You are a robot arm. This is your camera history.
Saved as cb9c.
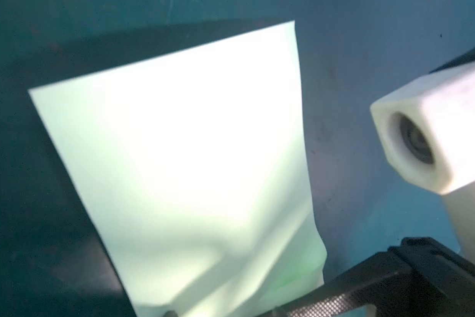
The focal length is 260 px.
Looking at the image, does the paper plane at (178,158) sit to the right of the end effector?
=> No.
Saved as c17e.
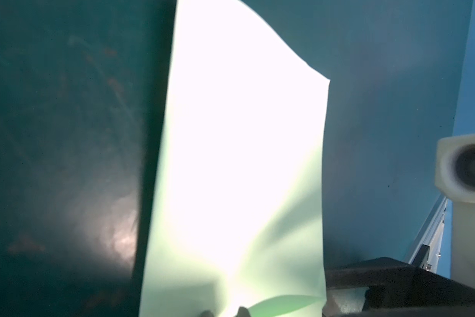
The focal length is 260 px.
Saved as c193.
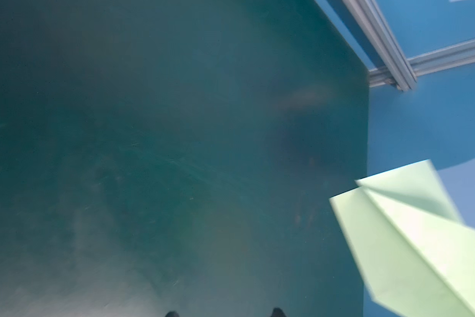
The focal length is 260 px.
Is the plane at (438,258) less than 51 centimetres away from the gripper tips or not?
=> Yes.
